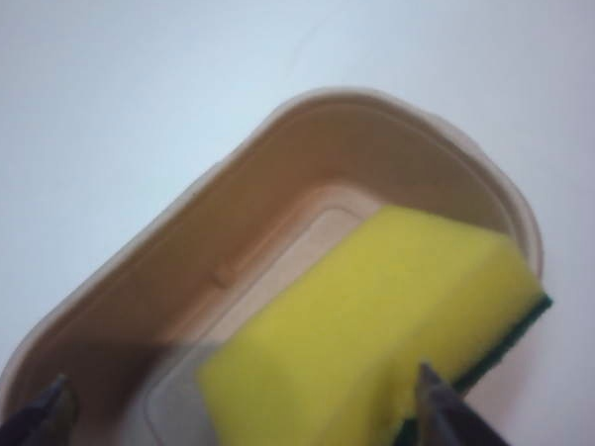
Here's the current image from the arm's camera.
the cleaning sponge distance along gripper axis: 4.5 cm
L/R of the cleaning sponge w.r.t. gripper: right
